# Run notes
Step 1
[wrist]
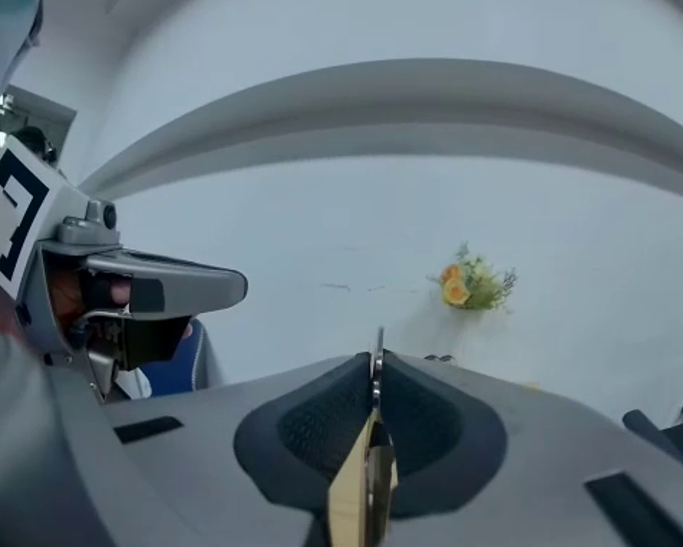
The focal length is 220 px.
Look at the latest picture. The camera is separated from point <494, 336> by 0.455 m.
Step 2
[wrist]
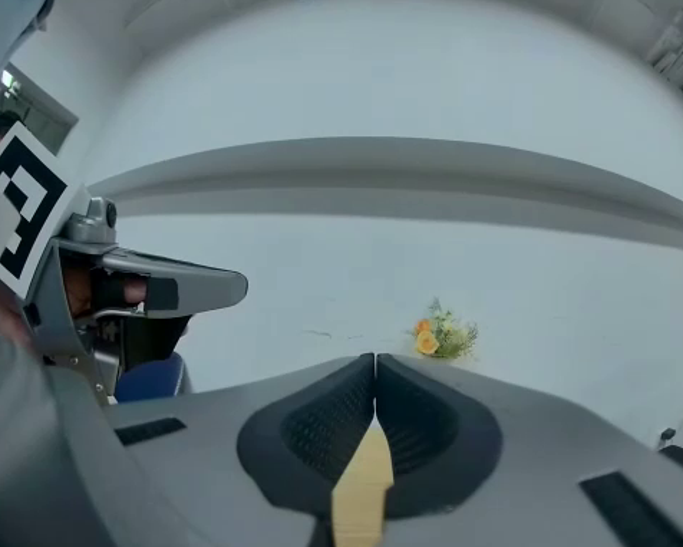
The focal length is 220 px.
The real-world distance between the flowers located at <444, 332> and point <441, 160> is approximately 0.465 m.
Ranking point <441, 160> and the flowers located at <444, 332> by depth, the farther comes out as point <441, 160>.
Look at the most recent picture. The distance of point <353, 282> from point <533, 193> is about 0.670 m.
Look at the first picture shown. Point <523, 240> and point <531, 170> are 0.195 m apart.
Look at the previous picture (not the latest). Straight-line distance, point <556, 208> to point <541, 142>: 0.192 m.
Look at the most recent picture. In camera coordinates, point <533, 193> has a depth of 0.522 m.
